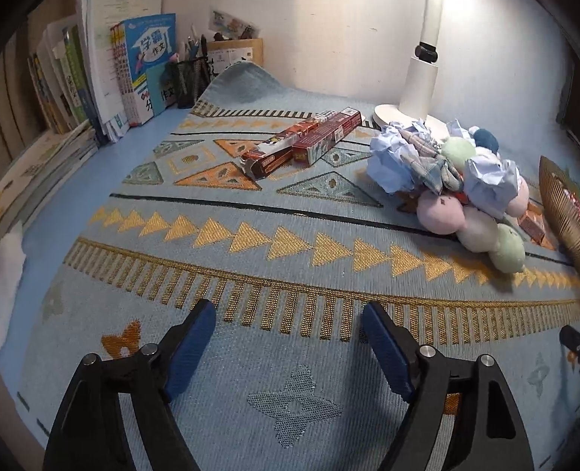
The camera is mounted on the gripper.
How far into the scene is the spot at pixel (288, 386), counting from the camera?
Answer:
9.4 centimetres
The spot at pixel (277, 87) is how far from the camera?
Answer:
34.4 centimetres
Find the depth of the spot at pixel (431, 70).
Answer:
22.2 centimetres
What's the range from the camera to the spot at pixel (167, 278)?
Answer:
13.0 centimetres
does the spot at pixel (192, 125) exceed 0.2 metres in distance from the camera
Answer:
yes
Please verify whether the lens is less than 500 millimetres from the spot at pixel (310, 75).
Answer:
yes
